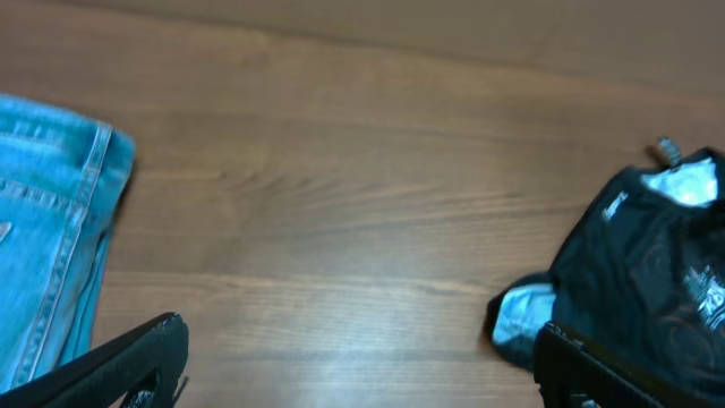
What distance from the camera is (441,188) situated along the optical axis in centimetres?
45.9

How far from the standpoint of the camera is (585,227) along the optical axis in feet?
1.53

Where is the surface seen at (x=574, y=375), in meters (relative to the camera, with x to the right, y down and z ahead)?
(0.046, 0.037, 0.079)

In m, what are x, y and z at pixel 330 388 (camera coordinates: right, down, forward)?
(-0.030, 0.164, 0.329)

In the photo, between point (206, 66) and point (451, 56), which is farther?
point (451, 56)

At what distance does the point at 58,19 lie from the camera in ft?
1.58

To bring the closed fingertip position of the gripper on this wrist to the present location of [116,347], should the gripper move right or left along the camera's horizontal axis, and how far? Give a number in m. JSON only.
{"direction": "left", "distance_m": 0.048}

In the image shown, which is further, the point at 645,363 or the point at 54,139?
the point at 645,363

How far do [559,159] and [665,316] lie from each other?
231mm

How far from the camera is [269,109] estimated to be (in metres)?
0.47

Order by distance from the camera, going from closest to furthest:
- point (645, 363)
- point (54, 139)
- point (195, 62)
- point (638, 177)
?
point (54, 139), point (645, 363), point (195, 62), point (638, 177)

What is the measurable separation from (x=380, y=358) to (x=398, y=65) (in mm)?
417

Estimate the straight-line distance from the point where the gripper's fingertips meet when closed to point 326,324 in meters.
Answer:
0.27

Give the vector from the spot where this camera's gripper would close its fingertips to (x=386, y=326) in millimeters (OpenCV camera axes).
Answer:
(24, 87, 269)

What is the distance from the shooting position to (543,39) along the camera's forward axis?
0.57 metres

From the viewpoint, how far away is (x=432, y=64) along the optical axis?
574 millimetres

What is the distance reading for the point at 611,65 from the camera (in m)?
0.61

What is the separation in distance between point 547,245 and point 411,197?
17.6 centimetres

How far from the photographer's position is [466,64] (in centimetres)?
58.9

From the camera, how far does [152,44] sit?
491 mm

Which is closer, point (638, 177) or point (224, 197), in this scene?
point (224, 197)

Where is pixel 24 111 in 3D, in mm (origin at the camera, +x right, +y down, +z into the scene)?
(-290, -80, 311)

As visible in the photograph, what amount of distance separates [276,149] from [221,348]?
0.23 metres

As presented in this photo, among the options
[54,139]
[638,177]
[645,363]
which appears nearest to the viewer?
[54,139]

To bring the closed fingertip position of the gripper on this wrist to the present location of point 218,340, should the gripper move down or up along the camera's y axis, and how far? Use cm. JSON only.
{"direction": "down", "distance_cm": 8.9}

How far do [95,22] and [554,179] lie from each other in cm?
65.9

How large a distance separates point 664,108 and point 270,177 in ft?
2.21
